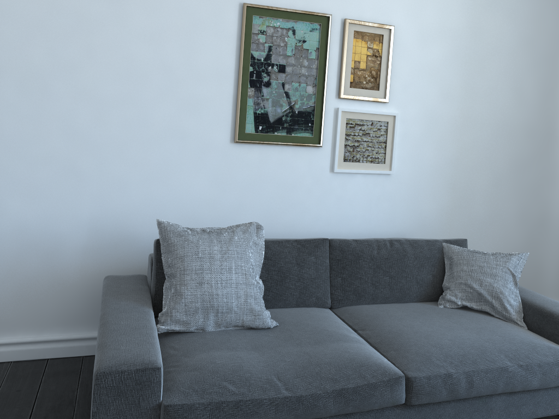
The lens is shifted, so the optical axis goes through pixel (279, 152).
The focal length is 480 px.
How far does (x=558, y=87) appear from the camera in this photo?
11.8 ft

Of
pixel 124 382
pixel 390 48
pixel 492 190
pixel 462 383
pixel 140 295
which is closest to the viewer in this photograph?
pixel 124 382

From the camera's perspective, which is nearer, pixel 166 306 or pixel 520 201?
pixel 166 306

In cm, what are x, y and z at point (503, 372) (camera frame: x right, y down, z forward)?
(96, 94, 206)

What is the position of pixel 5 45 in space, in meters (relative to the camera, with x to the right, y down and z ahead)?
(-1.39, -0.54, 2.43)

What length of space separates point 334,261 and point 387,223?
2.25 feet

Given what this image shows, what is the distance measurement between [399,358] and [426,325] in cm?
38

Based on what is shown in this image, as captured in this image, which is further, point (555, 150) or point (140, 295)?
point (555, 150)

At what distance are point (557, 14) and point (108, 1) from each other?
10.2ft

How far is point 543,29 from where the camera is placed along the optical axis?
3509 mm

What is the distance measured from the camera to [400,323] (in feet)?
7.85

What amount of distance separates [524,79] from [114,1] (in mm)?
2822

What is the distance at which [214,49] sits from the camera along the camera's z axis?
2.77 meters

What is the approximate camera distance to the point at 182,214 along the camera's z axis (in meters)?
2.77

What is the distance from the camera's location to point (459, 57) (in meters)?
3.29

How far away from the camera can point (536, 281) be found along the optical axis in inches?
143

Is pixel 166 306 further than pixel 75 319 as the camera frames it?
No

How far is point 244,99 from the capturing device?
2828mm

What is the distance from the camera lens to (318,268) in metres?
2.61

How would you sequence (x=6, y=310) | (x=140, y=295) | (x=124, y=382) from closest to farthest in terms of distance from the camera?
(x=124, y=382) → (x=140, y=295) → (x=6, y=310)

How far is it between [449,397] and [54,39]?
252 centimetres

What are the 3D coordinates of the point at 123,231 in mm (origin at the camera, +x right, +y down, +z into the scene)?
(-869, 441, 2670)

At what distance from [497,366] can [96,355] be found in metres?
1.64
